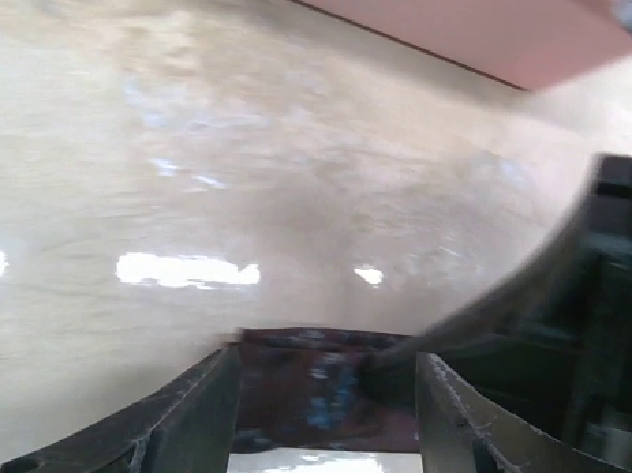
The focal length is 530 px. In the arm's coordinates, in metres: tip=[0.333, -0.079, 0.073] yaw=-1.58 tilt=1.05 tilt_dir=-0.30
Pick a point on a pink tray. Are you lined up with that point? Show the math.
Pink tray: pixel (505, 11)
Going straight down, the gripper lands at: (279, 360)
Gap right in the picture: about 0.083 m
Gap up in the picture: about 0.139 m
Picture right, in the arm's axes = (cos(yaw), sin(yaw)) = (cos(-1.58), sin(-1.58)) = (-0.009, -1.000)
Picture up, in the arm's axes = (-sin(yaw), cos(yaw)) = (1.000, -0.009)
Move = gap right * picture right + gap up * picture up = 0.083 * (-0.009, -1.000) + 0.139 * (1.000, -0.009) = (0.138, -0.084) m
Target = tip + move = (0.333, -0.079) + (0.138, -0.084) = (0.471, -0.163) m
Length of the move = sqrt(0.138^2 + (-0.084)^2) = 0.162 m
Lined up (within 0.02 m)? 0.162 >= 0.02, so no
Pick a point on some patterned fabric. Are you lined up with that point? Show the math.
Patterned fabric: pixel (302, 397)
Going straight down, the gripper lands at: (279, 360)
Gap right in the picture: about 0.008 m
Gap up in the picture: about -0.013 m
Picture right, in the arm's axes = (cos(yaw), sin(yaw)) = (cos(-1.58), sin(-1.58)) = (-0.009, -1.000)
Picture up, in the arm's axes = (-sin(yaw), cos(yaw)) = (1.000, -0.009)
Move = gap right * picture right + gap up * picture up = 0.008 * (-0.009, -1.000) + (-0.013) * (1.000, -0.009) = (-0.013, -0.008) m
Target = tip + move = (0.333, -0.079) + (-0.013, -0.008) = (0.320, -0.087) m
Length of the move = sqrt((-0.013)^2 + (-0.008)^2) = 0.015 m
Lined up (within 0.02 m)? 0.015 < 0.02, so yes
